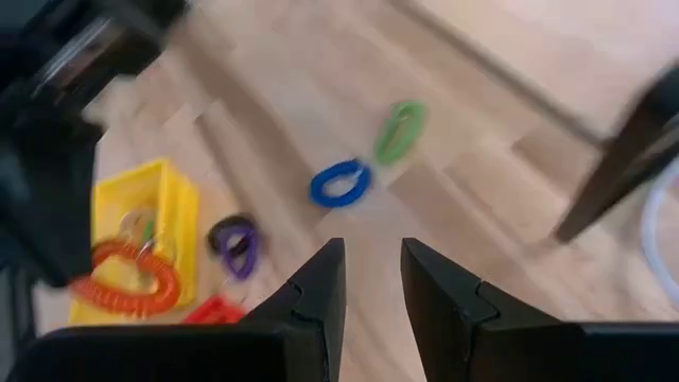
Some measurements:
Question: Along the approach direction, how far is the orange coil past the fingertips (m)?
Answer: 0.027

Question: What is the lateral distance, with direction, from the gripper tips to the orange coil (m)? Count right as positive.
Answer: -0.102

Question: In the tool frame, what's the up-or-down component of the offset to the orange coil from the tool axis (m)? Positive means down.
Answer: 0.043

